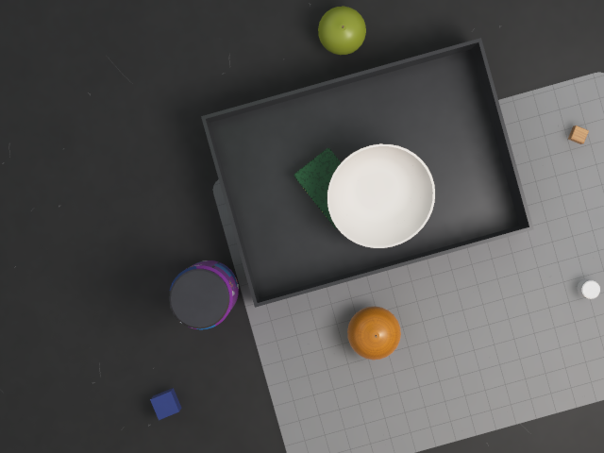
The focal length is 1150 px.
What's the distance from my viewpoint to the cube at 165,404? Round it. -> I'd say 1.6 m.
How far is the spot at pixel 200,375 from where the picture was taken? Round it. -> 1.6 m, roughly.
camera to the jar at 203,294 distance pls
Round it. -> Maybe 1.4 m.
